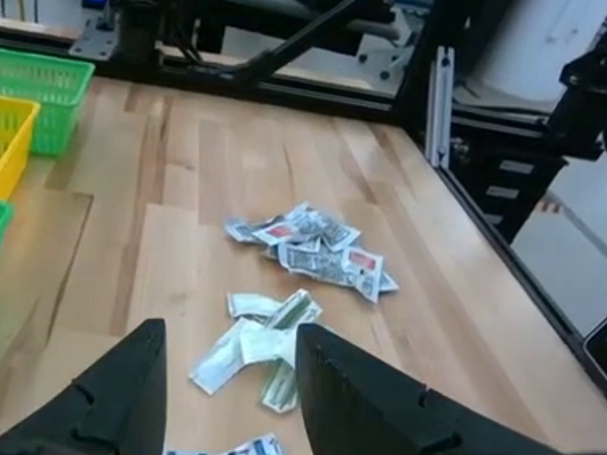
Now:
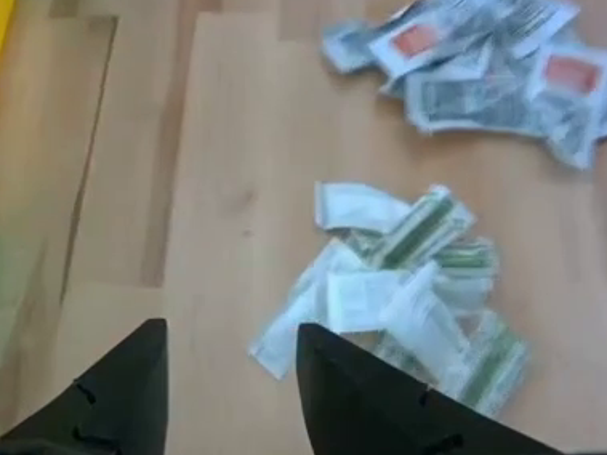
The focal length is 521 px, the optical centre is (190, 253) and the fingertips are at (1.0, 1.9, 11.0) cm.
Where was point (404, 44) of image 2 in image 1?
[274, 232]
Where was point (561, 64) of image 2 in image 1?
[356, 255]
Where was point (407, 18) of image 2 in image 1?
[274, 223]
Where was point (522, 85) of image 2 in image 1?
[339, 260]
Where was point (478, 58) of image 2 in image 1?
[314, 245]
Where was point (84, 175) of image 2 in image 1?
[67, 271]
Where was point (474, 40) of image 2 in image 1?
[311, 237]
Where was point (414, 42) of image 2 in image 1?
[280, 231]
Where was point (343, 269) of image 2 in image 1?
[250, 331]
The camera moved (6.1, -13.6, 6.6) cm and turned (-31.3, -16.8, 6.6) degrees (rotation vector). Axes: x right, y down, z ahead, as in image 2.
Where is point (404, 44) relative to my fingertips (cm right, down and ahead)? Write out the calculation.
In image 1: (274, 232)
Lens distortion: small
With the camera's turn undone = (274, 232) rotated by (31.3, 16.8, -6.6) degrees = (463, -143)
Parallax in y = -143 - 44 = -187 px
Pixels from centre = -143 - 253 = -396 px
Depth = (focal length * move down - pixels from centre * move ahead) / parallax = (521 * (-13.6) - (-396) * 6.6) / (-187) = (-7085.6 - (-2613.6)) / (-187) = -4472 / (-187) = 23.9 cm
Right of the camera ≈ 10.0 cm
Down from the camera ≈ -9.7 cm
Offset = (right, down, depth) - fingertips = (10.0, -9.7, 23.9) - (1.0, 1.9, 11.0) = (9.0, -11.6, 12.9) cm
Between the fingers? no
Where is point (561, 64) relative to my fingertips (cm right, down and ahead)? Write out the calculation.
In image 1: (356, 255)
Lens distortion: small
With the camera's turn undone = (356, 255) rotated by (31.3, 16.8, -6.6) degrees = (587, -134)
Parallax in y = -134 - 64 = -198 px
Pixels from centre = -134 - 253 = -387 px
Depth = (focal length * move down - pixels from centre * move ahead) / parallax = (521 * (-13.6) - (-387) * 6.6) / (-198) = (-7085.6 - (-2554.2)) / (-198) = -4531.4 / (-198) = 22.9 cm
Right of the camera ≈ 16.6 cm
Down from the camera ≈ -8.4 cm
Offset = (right, down, depth) - fingertips = (16.6, -8.4, 22.9) - (1.0, 1.9, 11.0) = (15.6, -10.3, 11.9) cm
Between the fingers? no
